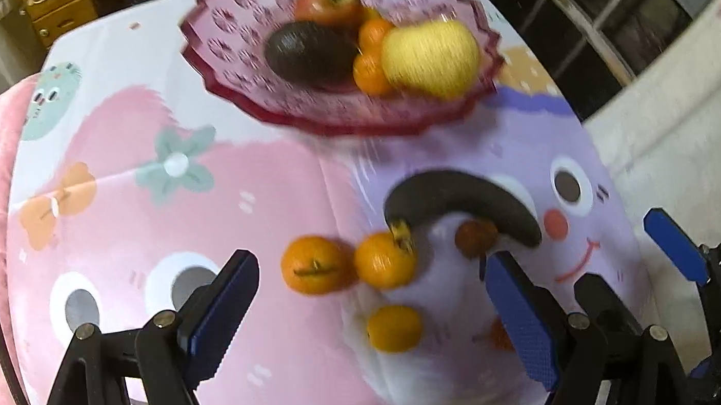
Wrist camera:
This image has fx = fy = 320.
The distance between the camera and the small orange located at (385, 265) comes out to 7.1 inches.
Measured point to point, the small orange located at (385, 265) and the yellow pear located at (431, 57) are 5.1 inches apart.
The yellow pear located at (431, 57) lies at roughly 7.3 inches from the camera.
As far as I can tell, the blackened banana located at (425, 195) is 8.3 inches from the camera.
